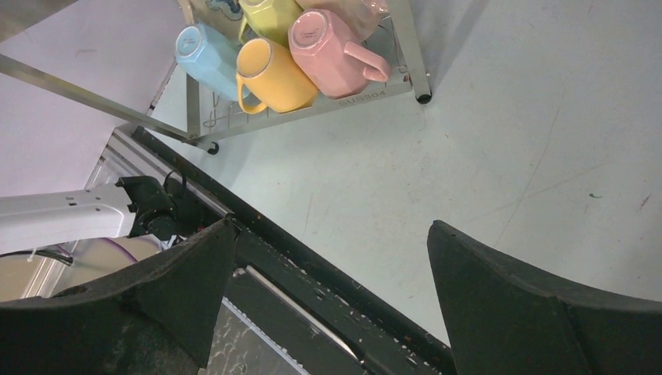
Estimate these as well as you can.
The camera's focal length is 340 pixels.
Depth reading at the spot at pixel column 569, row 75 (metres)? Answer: 0.424 m
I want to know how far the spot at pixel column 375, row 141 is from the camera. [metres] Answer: 0.508 m
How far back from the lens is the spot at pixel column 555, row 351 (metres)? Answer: 0.064 m
